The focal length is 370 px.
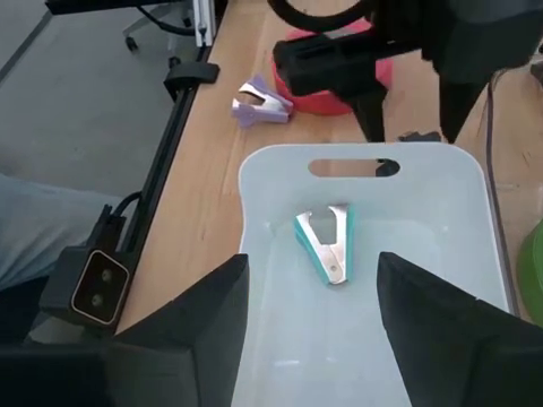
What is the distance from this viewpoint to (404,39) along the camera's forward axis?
20.7 centimetres

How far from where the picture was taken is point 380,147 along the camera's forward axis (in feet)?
0.72

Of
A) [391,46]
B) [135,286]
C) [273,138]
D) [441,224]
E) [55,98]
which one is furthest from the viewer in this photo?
[55,98]

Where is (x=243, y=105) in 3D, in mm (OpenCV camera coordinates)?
(-26, -91, 342)

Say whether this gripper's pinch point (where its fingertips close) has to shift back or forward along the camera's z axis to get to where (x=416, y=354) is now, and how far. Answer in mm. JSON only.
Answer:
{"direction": "back", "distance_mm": 29}

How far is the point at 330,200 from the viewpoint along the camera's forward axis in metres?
0.26

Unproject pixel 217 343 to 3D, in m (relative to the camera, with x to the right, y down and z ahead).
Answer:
(-0.010, 0.026, 0.069)

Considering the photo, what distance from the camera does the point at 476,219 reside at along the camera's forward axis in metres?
0.20

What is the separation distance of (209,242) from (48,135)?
1.64m

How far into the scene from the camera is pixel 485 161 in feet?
0.95

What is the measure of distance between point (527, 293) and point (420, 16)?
0.570ft

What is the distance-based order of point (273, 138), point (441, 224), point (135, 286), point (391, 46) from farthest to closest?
1. point (273, 138)
2. point (135, 286)
3. point (441, 224)
4. point (391, 46)

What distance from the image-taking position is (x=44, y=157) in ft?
5.02

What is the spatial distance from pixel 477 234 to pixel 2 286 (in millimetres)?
552

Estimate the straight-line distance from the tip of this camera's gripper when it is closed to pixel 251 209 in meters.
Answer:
0.14

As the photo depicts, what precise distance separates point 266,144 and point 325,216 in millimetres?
110

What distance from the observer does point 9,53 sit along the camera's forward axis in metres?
2.05

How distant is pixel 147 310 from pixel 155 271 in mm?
30

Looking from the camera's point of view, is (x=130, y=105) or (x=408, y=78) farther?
(x=130, y=105)

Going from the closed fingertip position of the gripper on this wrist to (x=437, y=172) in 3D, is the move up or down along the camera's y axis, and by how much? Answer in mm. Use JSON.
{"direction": "up", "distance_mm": 38}

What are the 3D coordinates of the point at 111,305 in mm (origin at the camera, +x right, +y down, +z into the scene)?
(-114, 73, 262)

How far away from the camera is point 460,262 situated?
22.4cm

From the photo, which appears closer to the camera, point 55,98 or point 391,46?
point 391,46

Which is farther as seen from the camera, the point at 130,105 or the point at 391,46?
the point at 130,105

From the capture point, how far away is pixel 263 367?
23.3cm

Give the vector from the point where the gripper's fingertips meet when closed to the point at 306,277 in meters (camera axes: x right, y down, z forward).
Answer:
(0.011, 0.033, 0.151)

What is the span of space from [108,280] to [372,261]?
18.8 cm
